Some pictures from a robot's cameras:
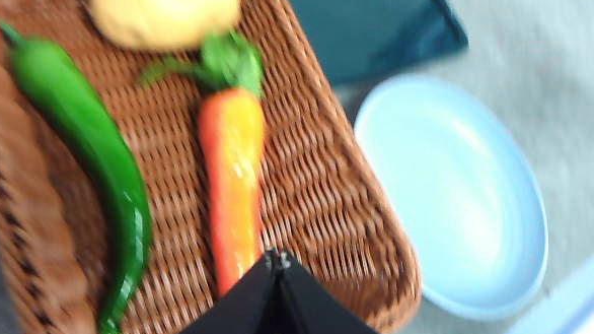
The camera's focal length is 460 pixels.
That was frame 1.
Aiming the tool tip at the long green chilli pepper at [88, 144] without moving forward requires 3.8 in left and 0.0 in up.
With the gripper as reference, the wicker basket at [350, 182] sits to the right.
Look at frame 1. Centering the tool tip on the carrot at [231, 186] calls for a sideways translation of 1.1 in left.
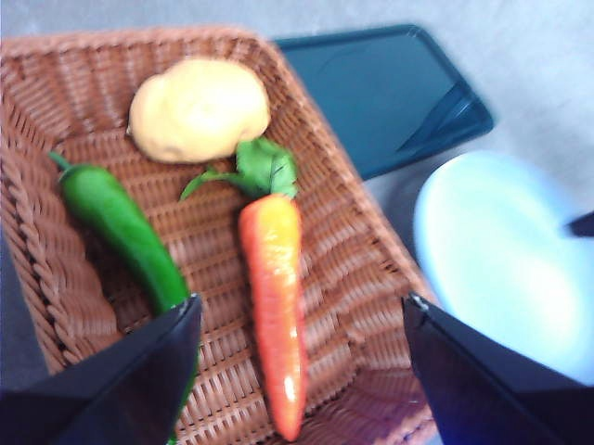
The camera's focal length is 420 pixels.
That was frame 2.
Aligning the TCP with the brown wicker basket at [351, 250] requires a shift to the right.
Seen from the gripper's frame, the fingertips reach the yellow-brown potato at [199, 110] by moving 2.6 in left, 1.8 in up and 6.5 in forward.
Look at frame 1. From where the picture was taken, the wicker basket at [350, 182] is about 11.2 in away.
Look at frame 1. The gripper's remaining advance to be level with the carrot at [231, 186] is 5.5 in.
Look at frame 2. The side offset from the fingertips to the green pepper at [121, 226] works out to 4.1 in left.
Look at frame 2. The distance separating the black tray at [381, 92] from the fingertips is 14.3 in.
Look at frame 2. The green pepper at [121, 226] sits 9.3 in from the camera.
